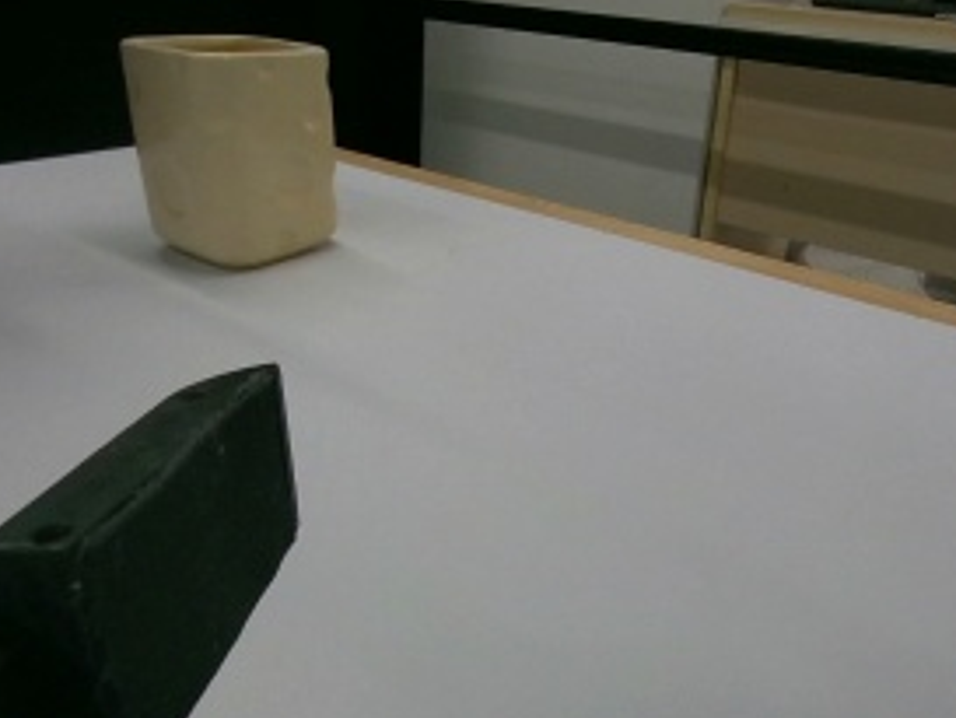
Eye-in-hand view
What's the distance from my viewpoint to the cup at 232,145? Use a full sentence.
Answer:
Seen from the camera, the cup at 232,145 lies at a depth of 14.7 inches.
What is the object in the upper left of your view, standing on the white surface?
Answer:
A cream-coloured, squarish cup
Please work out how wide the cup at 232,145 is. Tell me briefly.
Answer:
Measured across, the cup at 232,145 comes to 3.9 inches.
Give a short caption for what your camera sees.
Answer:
Cream cup on a white tabletop
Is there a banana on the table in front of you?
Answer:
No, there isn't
